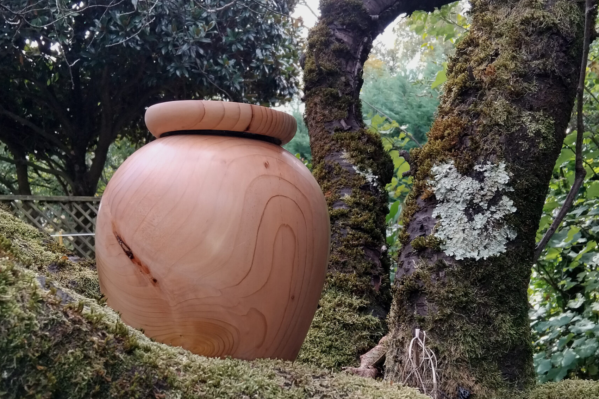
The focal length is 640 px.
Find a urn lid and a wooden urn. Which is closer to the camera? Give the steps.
Urn lid: at (219, 118), depth ≈ 62.5 cm
Wooden urn: at (215, 232), depth ≈ 56.0 cm
Depths: 56.0 < 62.5
Answer: wooden urn
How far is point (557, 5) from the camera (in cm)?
79.2
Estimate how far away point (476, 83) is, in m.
0.788
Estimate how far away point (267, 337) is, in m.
0.590
